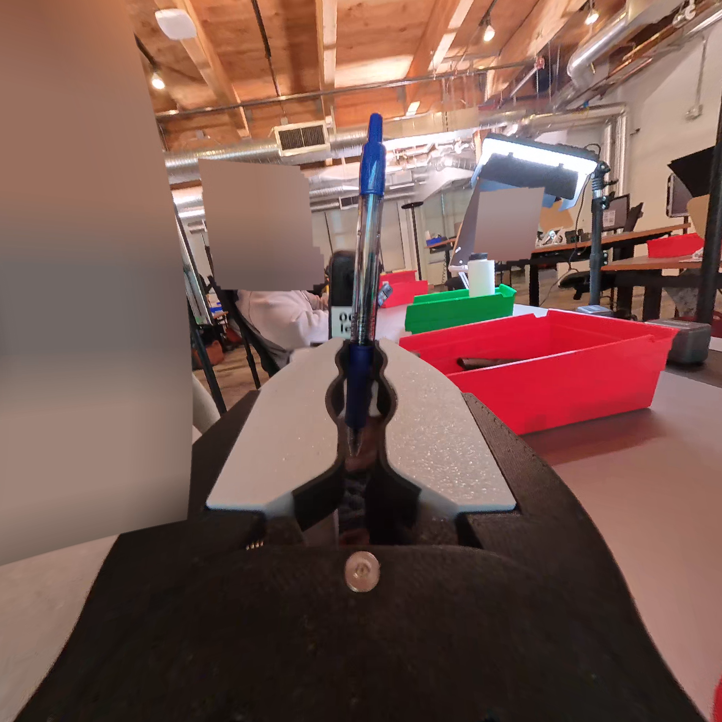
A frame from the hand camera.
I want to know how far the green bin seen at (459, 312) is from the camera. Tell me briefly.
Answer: Around 847 mm.
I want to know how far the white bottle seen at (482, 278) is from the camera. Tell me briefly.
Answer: Around 885 mm.
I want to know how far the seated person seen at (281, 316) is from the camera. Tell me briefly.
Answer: Around 1019 mm.
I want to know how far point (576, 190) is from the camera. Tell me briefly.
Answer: Around 744 mm.
